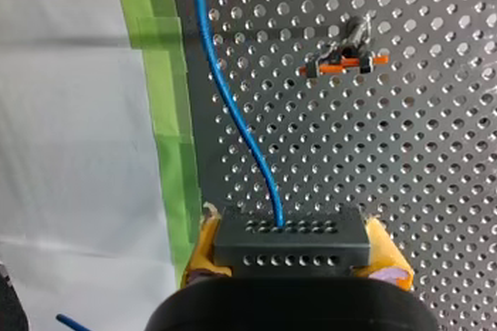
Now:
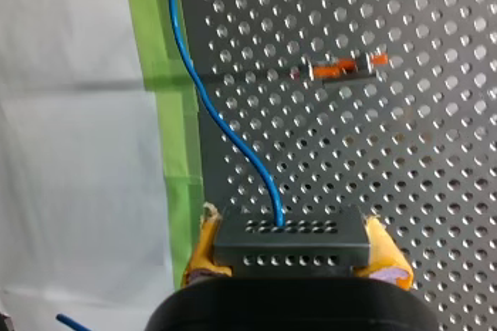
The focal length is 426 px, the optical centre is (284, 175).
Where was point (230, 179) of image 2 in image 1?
[221, 139]
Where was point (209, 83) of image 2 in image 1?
[198, 42]
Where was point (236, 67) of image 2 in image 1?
[225, 27]
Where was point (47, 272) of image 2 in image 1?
[38, 223]
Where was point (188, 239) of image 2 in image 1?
[181, 196]
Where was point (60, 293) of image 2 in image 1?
[53, 242]
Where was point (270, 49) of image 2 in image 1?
[260, 9]
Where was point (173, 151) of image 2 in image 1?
[163, 110]
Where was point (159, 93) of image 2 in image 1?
[146, 50]
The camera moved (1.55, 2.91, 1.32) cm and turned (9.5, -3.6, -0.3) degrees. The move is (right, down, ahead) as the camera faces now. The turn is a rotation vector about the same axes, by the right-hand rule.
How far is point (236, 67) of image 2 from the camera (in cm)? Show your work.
In image 1: (225, 27)
Lens distortion: small
With the camera's turn undone = (225, 27) rotated by (-9.5, 3.6, 0.3) degrees = (255, 103)
Parallax in y = 103 - 67 = 36 px
Pixels from centre = 103 - 175 = -72 px
Depth = (focal length × move down - pixels from centre × move ahead) / parallax = (426 × 2.91 - (-72) × 1.32) / 36 = (1239.66 - (-95.04)) / 36 = 1334.7 / 36 = 37.1 cm
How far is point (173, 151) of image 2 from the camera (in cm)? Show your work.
In image 1: (163, 110)
Lens distortion: small
With the camera's turn undone = (163, 110) rotated by (-9.5, 3.6, 0.3) degrees = (193, 181)
Parallax in y = 181 - 151 = 30 px
Pixels from centre = 181 - 175 = 6 px
Depth = (focal length × move down - pixels from centre × move ahead) / parallax = (426 × 2.91 - 6 × 1.32) / 30 = (1239.66 - 7.92) / 30 = 1231.74 / 30 = 41.1 cm
